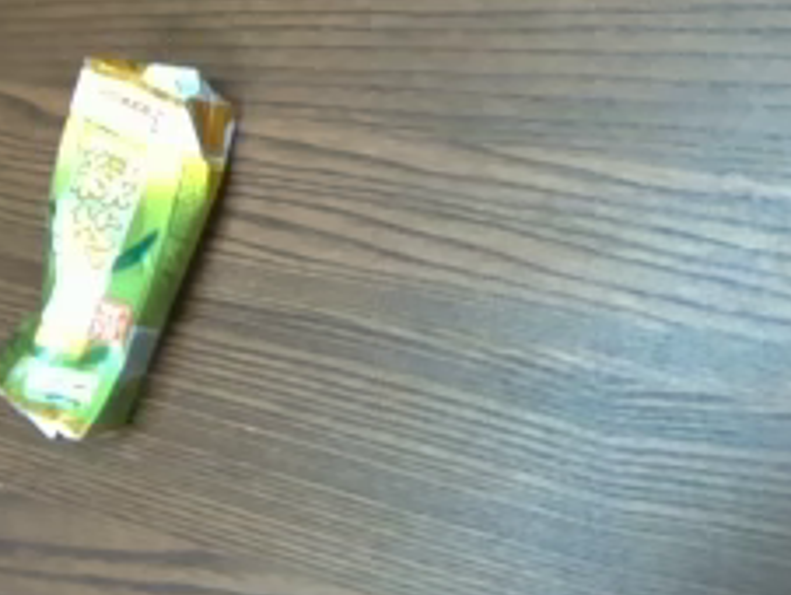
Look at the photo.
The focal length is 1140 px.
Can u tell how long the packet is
~14.0 cm
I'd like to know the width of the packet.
~5.0 cm
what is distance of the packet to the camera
~41.9 cm
